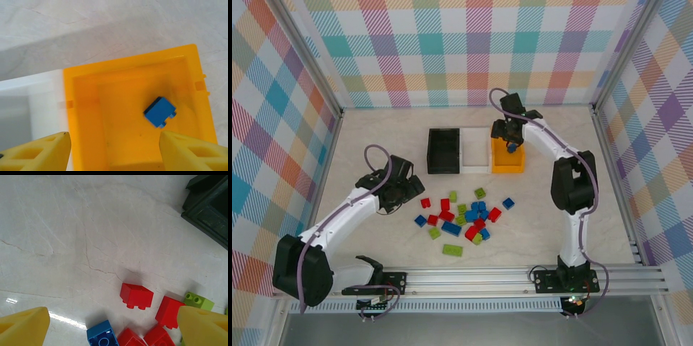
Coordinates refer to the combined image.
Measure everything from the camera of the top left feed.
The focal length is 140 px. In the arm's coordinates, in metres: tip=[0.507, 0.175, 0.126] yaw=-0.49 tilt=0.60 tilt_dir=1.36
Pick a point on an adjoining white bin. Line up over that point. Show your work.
Adjoining white bin: pixel (35, 85)
Spot straight below the gripper: (127, 119)
Gap right in the image ≈ -0.096 m
Gap up in the image ≈ 0.043 m
Image right, in the arm's axes = (cos(yaw), sin(yaw)) = (cos(-0.49), sin(-0.49)) = (0.882, -0.471)
Image up, in the arm's axes = (-sin(yaw), cos(yaw)) = (0.471, 0.882)
Move = gap right × image right + gap up × image up = -0.096 × (0.882, -0.471) + 0.043 × (0.471, 0.882) = (-0.064, 0.083) m
Goal = tip + move = (0.507, 0.175) + (-0.064, 0.083) = (0.443, 0.258) m
Length of the move = √((-0.064)² + 0.083²) = 0.105 m
Already lined up (within 0.02 m)? 0.105 ≥ 0.02, so no
